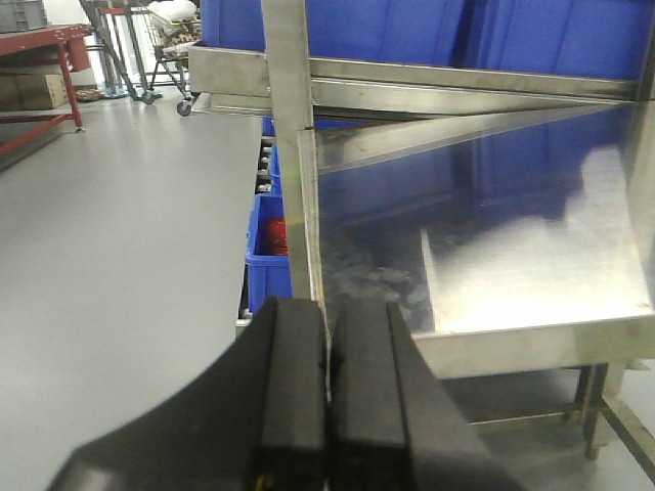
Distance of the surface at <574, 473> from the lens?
106 cm

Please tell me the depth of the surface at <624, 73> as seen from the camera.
86 cm

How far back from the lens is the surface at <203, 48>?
78 cm

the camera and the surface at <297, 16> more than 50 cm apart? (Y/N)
Y

